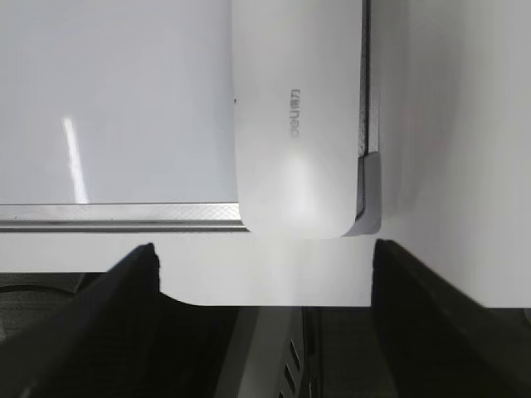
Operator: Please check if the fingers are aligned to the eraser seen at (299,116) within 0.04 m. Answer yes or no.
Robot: Yes
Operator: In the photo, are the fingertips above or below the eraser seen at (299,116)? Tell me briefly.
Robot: In the photo, the fingertips are below the eraser seen at (299,116).
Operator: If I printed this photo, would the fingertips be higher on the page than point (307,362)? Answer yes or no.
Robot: Yes.
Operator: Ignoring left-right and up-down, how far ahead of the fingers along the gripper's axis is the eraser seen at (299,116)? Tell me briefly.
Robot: 0.115 m in the pointing direction.
